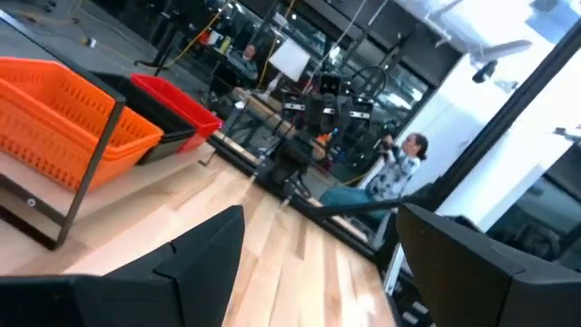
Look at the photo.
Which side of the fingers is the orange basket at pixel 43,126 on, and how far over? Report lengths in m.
0.238 meters left.
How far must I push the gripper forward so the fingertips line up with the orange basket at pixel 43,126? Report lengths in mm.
Something like 163 millimeters.
